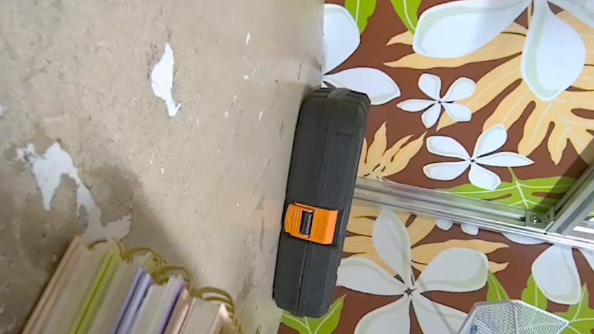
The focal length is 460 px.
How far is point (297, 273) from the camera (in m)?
0.533
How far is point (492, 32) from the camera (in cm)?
52.4
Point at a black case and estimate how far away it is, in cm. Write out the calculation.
Pixel: (333, 112)
Opposite edges: (297, 315), (338, 88)
Size in the image = sqrt((338 - 297)^2 + (315 - 88)^2) = 231 px
Actual size ≈ 24.5 cm
Depth = focal length * actual size / size in the image = 460 * 24.5 / 231 = 48.8 cm
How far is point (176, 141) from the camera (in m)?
0.213
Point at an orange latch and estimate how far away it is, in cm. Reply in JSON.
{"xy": [310, 222], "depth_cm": 50.6}
